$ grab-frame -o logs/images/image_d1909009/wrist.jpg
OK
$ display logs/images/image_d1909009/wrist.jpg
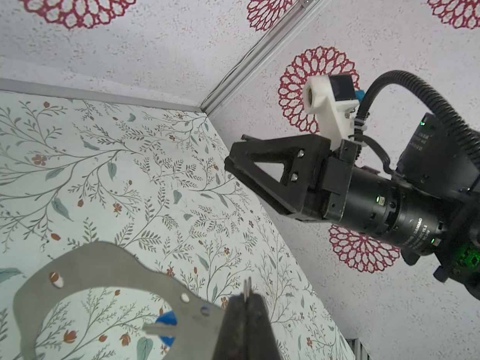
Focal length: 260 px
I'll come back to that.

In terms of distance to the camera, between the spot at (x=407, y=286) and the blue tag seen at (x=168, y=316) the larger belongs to the spot at (x=407, y=286).
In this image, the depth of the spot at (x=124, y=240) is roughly 0.353 m.
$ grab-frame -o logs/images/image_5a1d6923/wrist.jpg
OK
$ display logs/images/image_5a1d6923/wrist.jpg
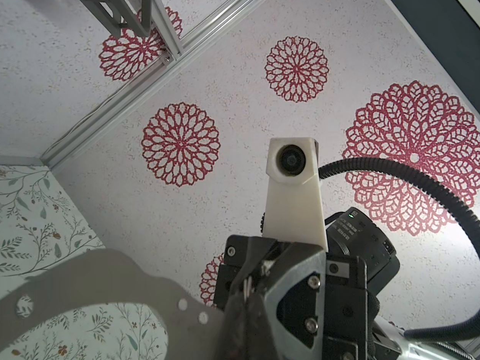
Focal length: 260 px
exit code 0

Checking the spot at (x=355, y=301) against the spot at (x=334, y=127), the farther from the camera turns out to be the spot at (x=334, y=127).
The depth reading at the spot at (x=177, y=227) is 0.691 m.
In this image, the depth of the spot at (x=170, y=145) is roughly 0.684 m.
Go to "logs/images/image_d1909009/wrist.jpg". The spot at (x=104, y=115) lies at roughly 0.439 m from the camera.
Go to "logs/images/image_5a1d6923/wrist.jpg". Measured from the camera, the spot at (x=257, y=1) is 0.656 m away.
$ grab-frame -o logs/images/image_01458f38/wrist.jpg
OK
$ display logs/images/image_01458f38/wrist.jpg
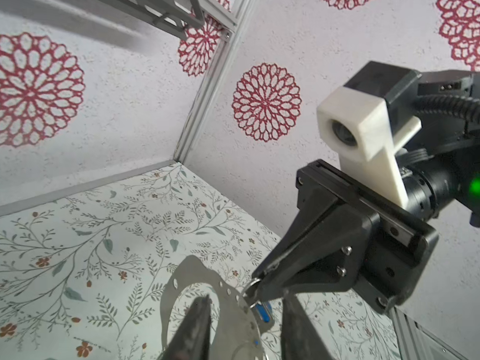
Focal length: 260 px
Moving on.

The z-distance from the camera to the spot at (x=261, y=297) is 0.167 m.
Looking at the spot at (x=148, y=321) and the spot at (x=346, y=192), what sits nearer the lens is the spot at (x=346, y=192).
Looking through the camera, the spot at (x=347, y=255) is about 0.176 m away.
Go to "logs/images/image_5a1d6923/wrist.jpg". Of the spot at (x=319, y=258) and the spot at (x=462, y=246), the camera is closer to the spot at (x=319, y=258).
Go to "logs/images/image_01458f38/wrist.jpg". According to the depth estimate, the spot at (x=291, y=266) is 0.166 m from the camera.
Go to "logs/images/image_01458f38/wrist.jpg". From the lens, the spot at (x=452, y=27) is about 0.538 m away.
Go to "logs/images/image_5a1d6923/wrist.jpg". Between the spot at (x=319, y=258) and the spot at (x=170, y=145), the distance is 0.586 m.
